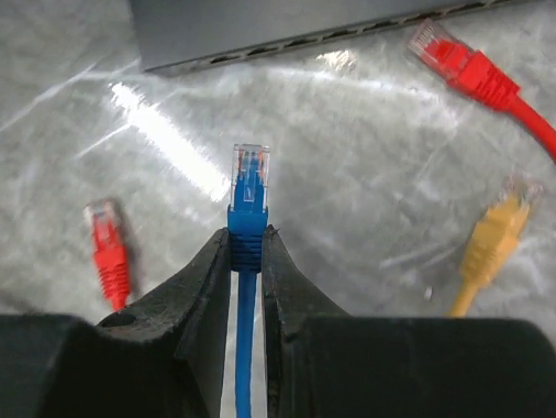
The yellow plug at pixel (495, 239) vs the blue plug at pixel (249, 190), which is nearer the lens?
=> That's the blue plug.
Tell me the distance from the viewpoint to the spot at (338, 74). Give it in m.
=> Its depth is about 0.169m.
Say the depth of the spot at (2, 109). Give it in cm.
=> 19.0cm, roughly.
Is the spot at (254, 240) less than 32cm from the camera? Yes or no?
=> yes
